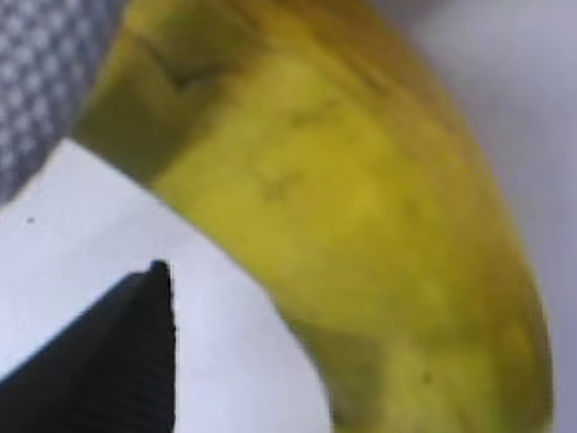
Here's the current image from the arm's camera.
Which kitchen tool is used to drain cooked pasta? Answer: A colander
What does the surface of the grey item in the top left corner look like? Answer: It has a repeating grid of small light dots or bumps.
is the banana at (310,193) more distant from the lens than the point at (17,8)
Answer yes or no. Answer: Yes
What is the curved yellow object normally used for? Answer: It is normally peeled and eaten as food.
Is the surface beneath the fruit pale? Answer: Yes, it is.
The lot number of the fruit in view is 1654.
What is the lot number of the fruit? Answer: The fruit's lot number is 1654.
